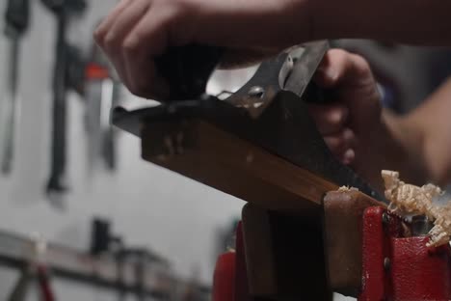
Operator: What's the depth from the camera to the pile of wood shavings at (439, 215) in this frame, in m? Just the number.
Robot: 0.898
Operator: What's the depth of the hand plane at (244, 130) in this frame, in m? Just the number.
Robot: 0.851
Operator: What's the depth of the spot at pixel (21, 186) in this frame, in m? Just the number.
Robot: 1.239
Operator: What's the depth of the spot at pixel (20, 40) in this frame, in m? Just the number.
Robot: 1.271
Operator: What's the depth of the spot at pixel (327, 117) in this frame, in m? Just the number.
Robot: 1.012
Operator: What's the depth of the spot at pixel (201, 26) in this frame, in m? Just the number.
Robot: 0.842
